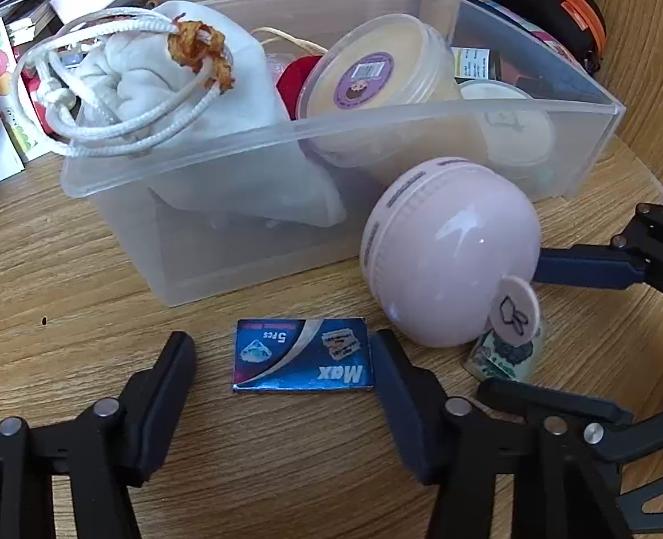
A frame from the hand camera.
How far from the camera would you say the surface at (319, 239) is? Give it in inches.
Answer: 5.0 in from the camera.
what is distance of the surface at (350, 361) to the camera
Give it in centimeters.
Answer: Its depth is about 12.1 cm.
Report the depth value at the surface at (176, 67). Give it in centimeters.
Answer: Approximately 6.3 cm.
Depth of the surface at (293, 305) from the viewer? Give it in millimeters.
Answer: I'd say 137 mm.
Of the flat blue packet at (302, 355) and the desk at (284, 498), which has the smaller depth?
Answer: The desk.
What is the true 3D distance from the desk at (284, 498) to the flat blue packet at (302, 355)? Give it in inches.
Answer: The distance is about 2.0 in.
